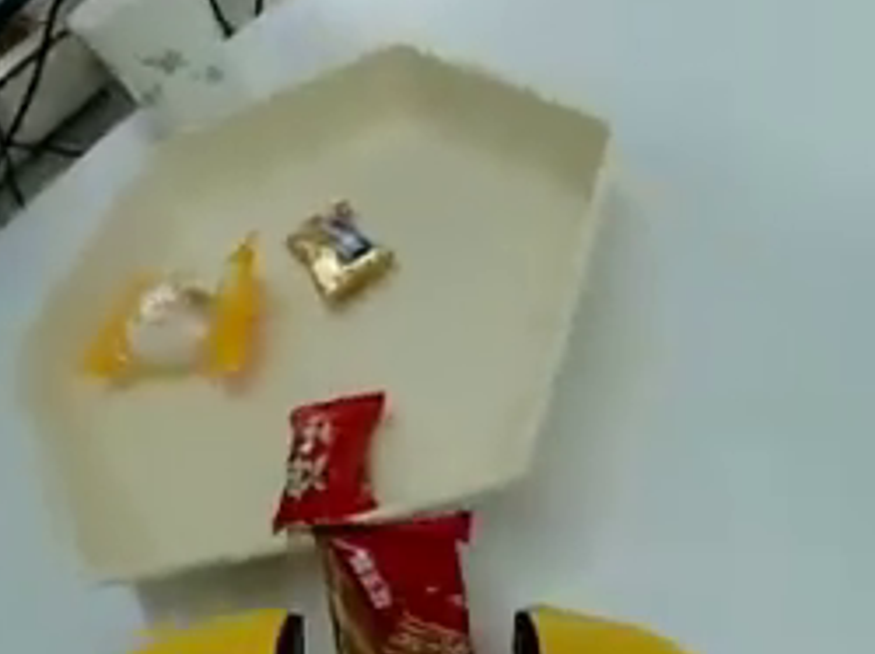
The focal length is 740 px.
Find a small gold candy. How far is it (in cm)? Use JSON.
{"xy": [341, 250], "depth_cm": 24.7}
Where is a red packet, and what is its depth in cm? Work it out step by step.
Position in the image: (330, 456)
Opposite edges: (287, 457), (371, 465)
Apparent span = sqrt((371 - 287)^2 + (465 - 457)^2) = 84 px
Physical span: about 2.2 cm
Distance = focal length * physical span / apparent span = 740 * 2.2 / 84 = 19.4 cm
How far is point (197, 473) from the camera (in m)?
0.22
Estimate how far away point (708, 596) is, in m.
0.15
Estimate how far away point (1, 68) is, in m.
2.71
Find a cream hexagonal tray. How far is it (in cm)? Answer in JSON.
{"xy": [484, 197], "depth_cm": 25.2}
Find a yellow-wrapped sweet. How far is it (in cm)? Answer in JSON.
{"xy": [183, 323], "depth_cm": 24.1}
